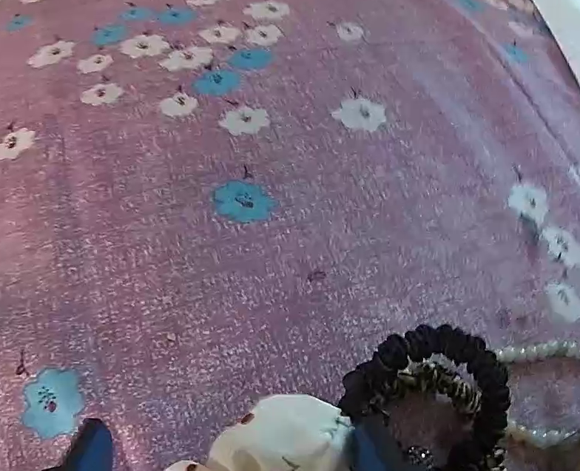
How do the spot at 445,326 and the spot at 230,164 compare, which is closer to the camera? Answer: The spot at 445,326.
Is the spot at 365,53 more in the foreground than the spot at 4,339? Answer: No.
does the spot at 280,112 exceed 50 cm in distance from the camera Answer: No.
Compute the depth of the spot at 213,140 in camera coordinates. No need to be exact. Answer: ~19 cm.
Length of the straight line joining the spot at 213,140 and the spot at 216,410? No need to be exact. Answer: ~11 cm.
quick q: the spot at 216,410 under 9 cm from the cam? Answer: No.
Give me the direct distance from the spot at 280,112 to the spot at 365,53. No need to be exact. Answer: ~7 cm.
